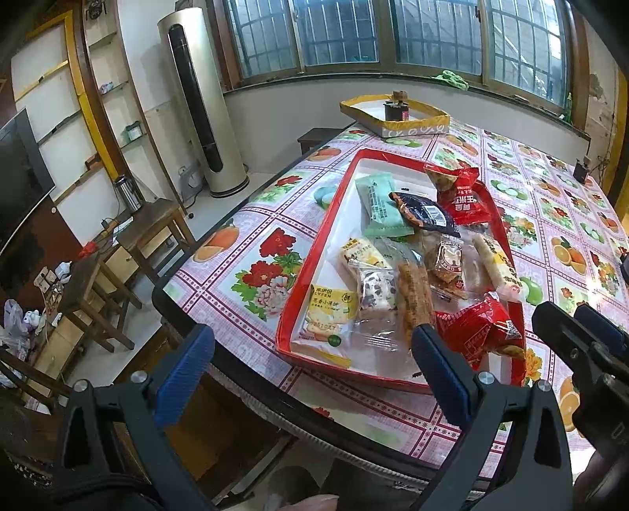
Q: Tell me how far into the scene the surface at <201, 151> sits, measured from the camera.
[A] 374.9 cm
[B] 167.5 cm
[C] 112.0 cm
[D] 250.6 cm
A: B
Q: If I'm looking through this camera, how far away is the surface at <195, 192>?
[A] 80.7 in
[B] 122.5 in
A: A
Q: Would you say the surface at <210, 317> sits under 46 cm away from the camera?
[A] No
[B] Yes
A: B
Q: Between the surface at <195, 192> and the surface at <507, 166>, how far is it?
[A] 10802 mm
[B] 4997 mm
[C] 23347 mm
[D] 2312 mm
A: D
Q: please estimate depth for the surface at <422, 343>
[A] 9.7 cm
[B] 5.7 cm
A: A
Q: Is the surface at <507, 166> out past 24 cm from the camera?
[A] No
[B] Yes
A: B
